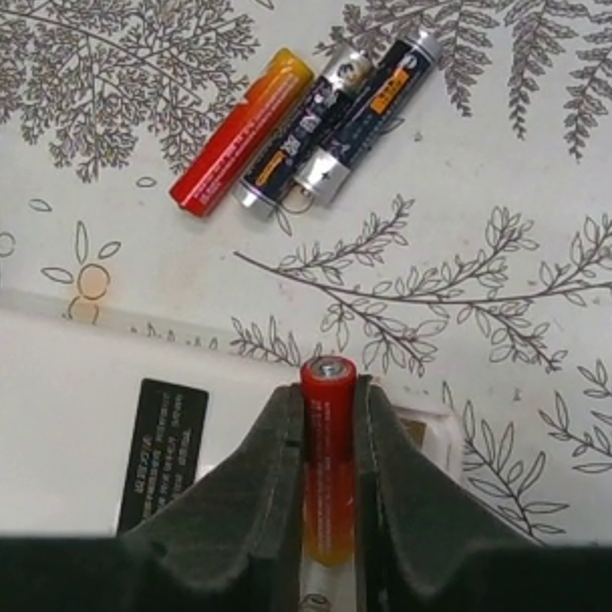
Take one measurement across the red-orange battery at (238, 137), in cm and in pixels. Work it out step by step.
Physical size ≈ 4.2 cm
Endpoints: (183, 209), (299, 61)
Apparent size = √((299 − 183)² + (209 − 61)²) = 188 px
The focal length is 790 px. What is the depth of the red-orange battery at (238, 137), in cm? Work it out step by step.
Depth = focal length × physical size ÷ apparent size = 790 × 4.2 ÷ 188 = 17.6 cm
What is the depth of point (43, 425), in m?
0.179
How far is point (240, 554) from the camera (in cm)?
7.5
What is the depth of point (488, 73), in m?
0.170
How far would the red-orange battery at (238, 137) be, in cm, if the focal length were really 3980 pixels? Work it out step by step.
Depth = focal length × physical size ÷ apparent size = 3980 × 4.2 ÷ 188 = 88.9 cm
